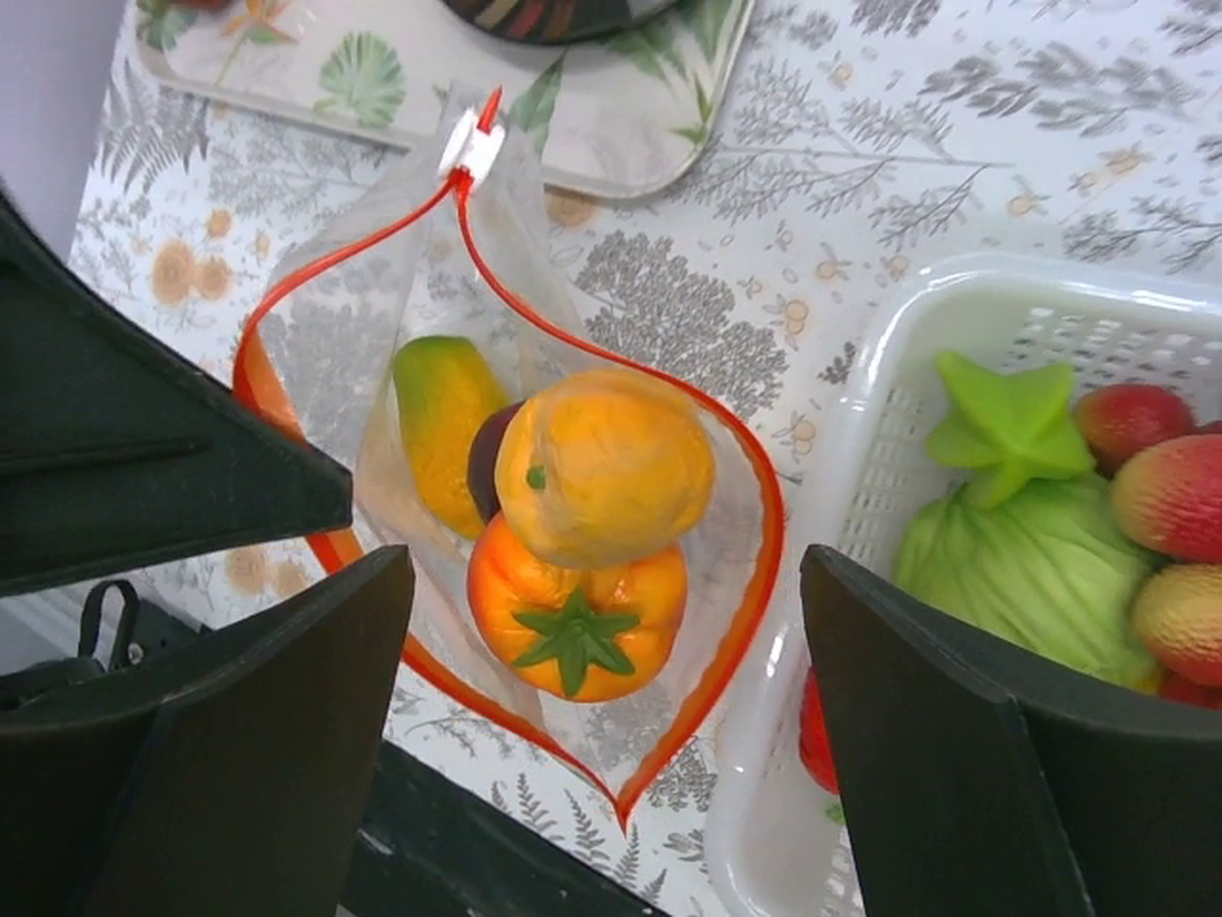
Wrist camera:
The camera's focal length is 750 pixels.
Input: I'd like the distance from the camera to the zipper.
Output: ~22.7 cm
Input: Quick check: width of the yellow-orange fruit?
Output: ~6.3 cm
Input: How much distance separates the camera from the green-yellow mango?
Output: ~36.1 cm
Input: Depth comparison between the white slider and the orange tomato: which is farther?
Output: The orange tomato
